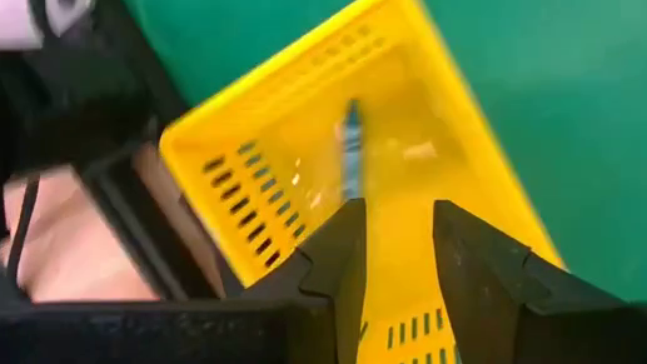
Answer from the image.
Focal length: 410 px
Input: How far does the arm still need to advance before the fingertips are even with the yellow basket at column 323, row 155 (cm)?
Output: 9.7
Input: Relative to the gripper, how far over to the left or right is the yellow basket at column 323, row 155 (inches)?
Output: left 1.2
